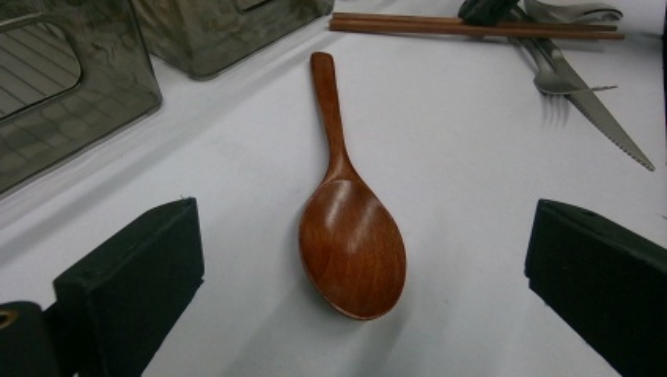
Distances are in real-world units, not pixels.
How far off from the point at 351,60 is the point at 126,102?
147 mm

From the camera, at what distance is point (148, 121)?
184 mm

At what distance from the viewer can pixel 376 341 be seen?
4.93 inches

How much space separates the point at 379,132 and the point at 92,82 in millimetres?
144

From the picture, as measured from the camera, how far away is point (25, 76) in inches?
7.65

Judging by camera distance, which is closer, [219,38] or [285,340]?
[285,340]

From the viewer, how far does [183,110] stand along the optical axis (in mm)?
193

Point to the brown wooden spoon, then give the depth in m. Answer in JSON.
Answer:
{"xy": [351, 236], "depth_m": 0.134}

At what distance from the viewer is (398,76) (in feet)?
0.784

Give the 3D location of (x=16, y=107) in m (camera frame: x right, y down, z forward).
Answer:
(-0.166, -0.043, 0.178)

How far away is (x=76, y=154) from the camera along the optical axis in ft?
0.536

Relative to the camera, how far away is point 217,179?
6.48 inches

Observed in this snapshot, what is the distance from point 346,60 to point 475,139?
106mm

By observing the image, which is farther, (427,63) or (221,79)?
(427,63)

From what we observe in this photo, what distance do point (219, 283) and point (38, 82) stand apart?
168mm

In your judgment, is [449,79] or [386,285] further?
[449,79]

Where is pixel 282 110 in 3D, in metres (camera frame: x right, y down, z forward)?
(-0.030, -0.046, 0.202)

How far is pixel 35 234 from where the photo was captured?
0.137 meters
